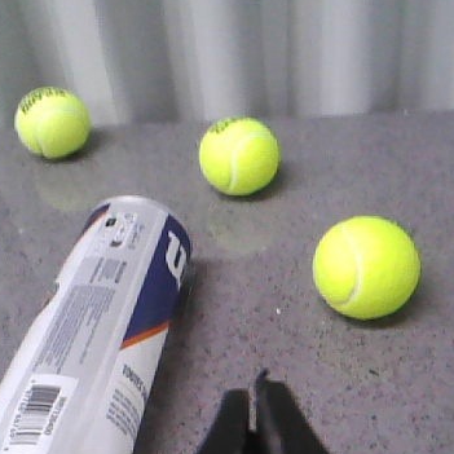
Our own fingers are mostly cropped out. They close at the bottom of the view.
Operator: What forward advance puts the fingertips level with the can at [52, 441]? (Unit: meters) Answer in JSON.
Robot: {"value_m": 0.137}
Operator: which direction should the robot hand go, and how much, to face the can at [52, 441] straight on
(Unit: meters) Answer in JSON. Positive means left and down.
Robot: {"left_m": 0.089, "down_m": 0.103}
